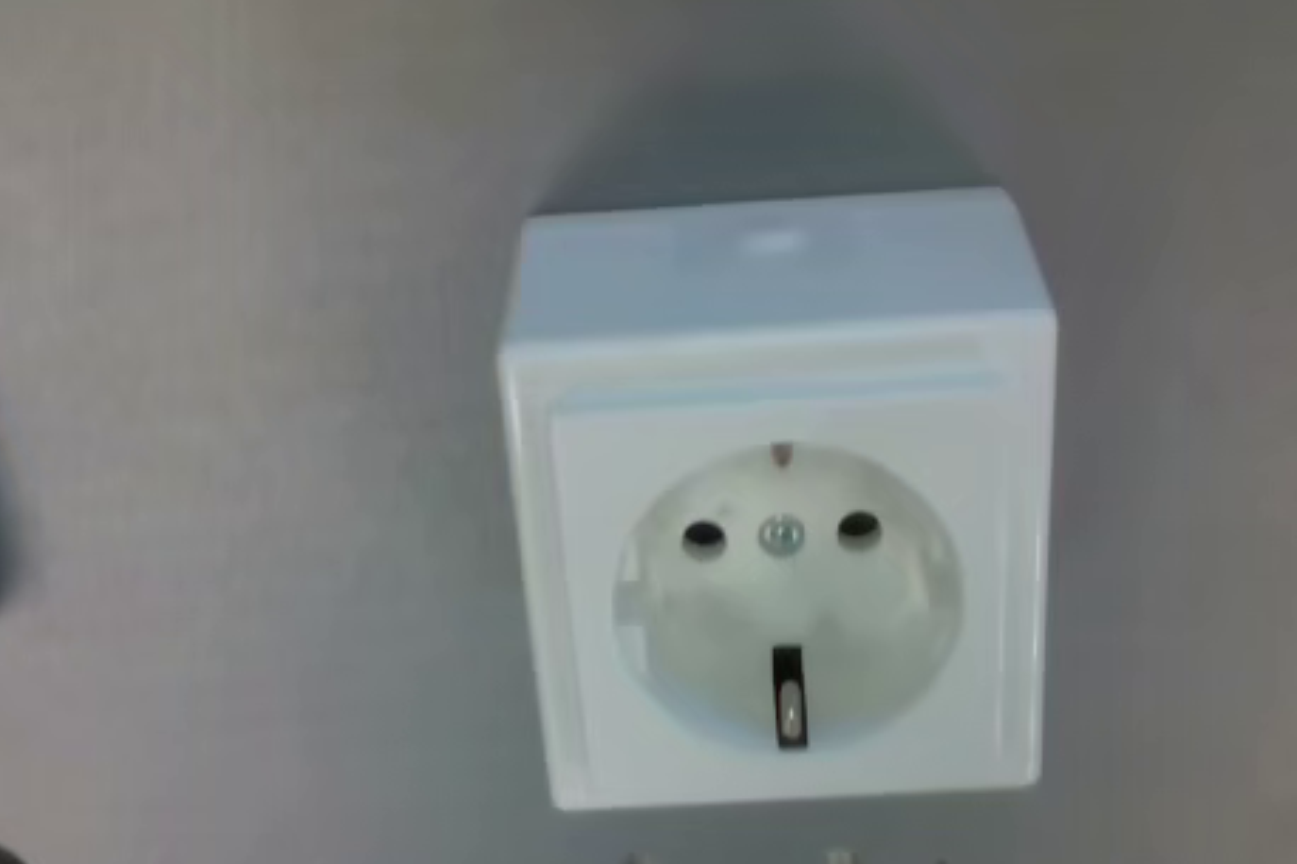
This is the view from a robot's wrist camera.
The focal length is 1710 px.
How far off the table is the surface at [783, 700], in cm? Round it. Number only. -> 4
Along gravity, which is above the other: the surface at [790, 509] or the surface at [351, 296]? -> surface at [790, 509]
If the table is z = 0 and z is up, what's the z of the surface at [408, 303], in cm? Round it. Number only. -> 0
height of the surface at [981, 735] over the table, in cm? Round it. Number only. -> 5
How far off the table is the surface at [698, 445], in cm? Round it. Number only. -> 5
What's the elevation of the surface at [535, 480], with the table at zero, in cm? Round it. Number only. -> 5
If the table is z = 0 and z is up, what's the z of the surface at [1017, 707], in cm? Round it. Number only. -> 5
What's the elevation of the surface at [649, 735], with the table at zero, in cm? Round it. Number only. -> 5
